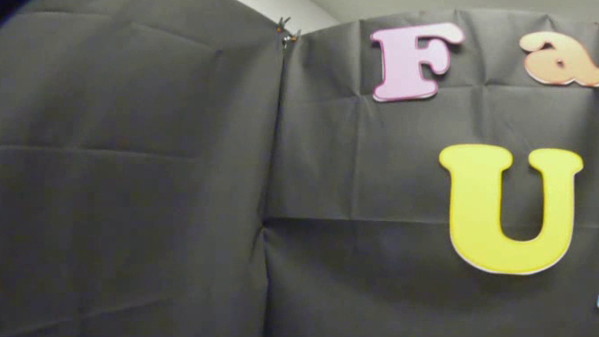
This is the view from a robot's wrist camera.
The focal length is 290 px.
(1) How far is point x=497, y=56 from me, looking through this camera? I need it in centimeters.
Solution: About 63.8 cm from the camera.
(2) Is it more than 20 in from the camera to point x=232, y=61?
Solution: Yes.
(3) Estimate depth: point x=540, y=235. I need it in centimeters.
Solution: Around 44.5 cm.
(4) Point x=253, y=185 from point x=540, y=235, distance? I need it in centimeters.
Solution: approx 84.1 cm
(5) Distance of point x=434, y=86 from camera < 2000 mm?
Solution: Yes.
